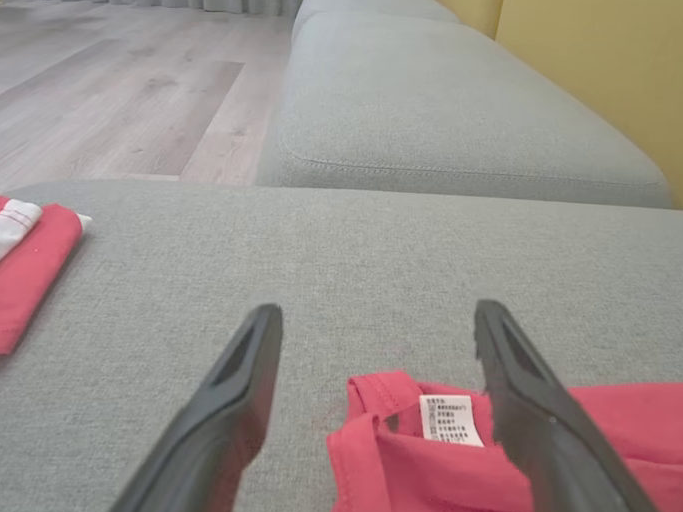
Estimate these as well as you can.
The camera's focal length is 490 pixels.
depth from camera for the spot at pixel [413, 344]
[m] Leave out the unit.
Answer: 0.265
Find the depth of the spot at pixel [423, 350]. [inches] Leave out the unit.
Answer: 10.3
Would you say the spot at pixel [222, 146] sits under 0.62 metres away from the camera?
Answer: nope
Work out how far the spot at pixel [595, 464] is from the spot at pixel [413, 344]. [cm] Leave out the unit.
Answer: 20.3
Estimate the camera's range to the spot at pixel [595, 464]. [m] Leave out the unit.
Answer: 0.063
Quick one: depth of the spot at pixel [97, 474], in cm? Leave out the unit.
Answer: 20.1
